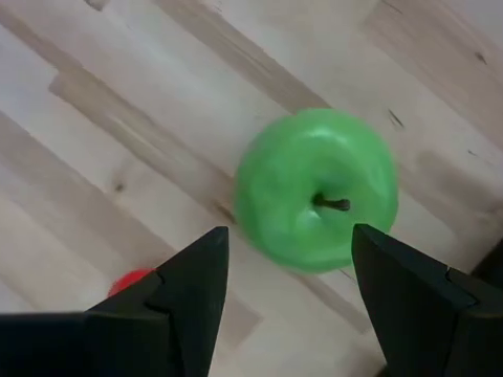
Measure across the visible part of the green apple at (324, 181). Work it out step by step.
Physical size ~ 7.2 cm
Opposite edges: (253, 243), (378, 135)
Size in pixels = sqrt((378 - 253)**2 + (243 - 135)**2) = 165 px
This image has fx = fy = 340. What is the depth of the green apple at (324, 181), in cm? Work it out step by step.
Distance = focal length * physical size / size in pixels = 340 * 7.2 / 165 = 14.8 cm
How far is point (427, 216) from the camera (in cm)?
20.8
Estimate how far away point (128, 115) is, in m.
0.21
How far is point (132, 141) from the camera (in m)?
0.21
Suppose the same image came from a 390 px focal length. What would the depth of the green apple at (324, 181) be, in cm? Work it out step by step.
Distance = focal length * physical size / size in pixels = 390 * 7.2 / 165 = 17.0 cm
